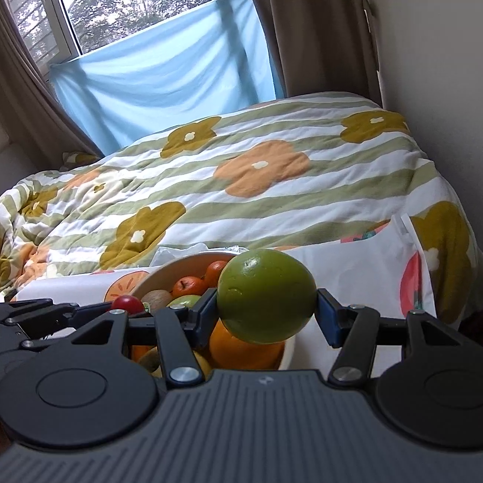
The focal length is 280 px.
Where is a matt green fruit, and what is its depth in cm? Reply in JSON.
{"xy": [266, 296], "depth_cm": 11.7}
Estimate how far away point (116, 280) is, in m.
0.362
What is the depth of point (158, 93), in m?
1.358
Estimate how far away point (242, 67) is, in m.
1.315
